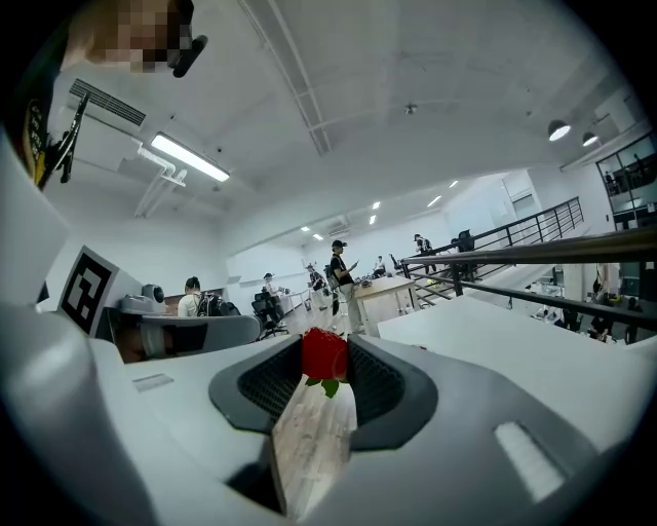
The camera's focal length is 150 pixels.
real distance the point at column 396, row 128 to the point at column 384, row 257 (feet) ... 12.4
depth excess of the point at column 384, row 257 over the point at column 365, row 327 (feet) ... 10.6
the point at column 331, row 233 depth from viewpoint (feet) ... 16.3
the point at column 383, row 148 distance from viewpoint (feet) ... 7.3
the point at column 397, row 256 or the point at column 396, row 128 in front ... point at column 396, row 128
distance the point at column 397, row 256 to the point at column 331, row 233 (feet) ... 7.8
distance from camera to the point at column 252, row 270 (feet) ... 11.9
